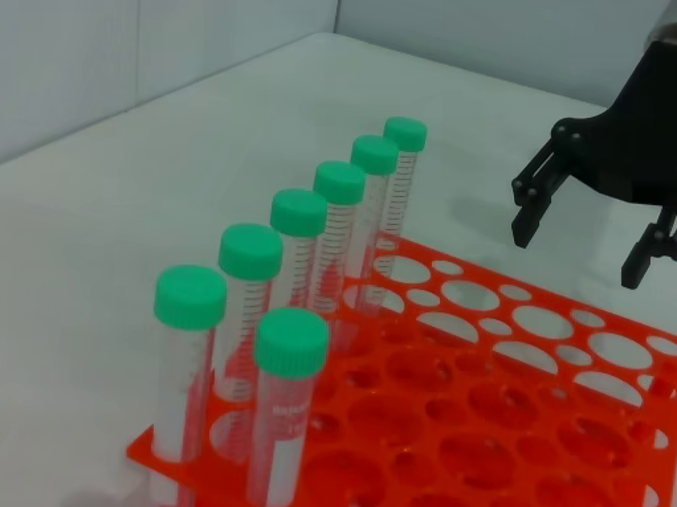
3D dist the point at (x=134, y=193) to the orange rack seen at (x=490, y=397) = 30 cm.
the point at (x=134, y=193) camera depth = 53 cm.
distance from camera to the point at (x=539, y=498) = 28 cm.
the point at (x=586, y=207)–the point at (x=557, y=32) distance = 30 cm.
